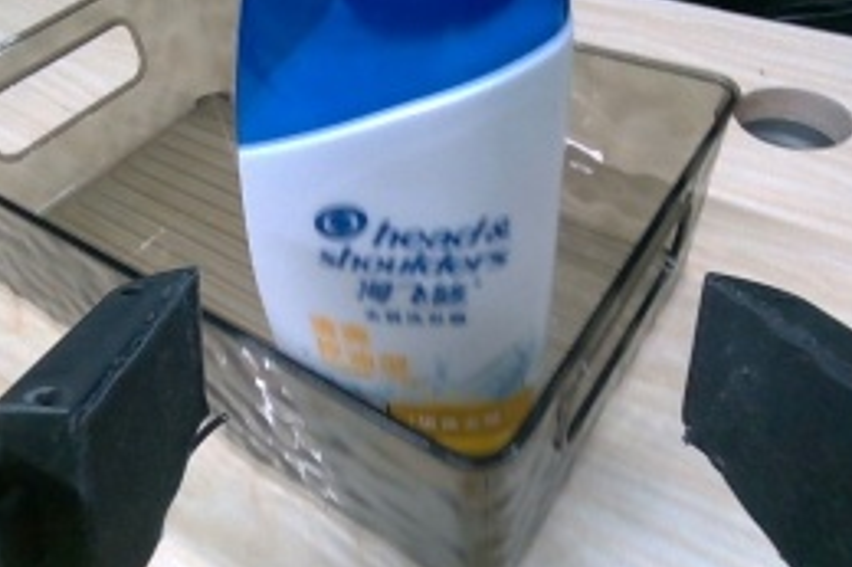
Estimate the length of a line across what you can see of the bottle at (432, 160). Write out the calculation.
Actual size ≈ 5.3 cm
Edge pixels: (240, 160), (561, 160)
Size in pixels = 561 - 240 = 321 px
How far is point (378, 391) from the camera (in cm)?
15.2
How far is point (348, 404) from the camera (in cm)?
15.0
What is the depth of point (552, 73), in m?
0.11
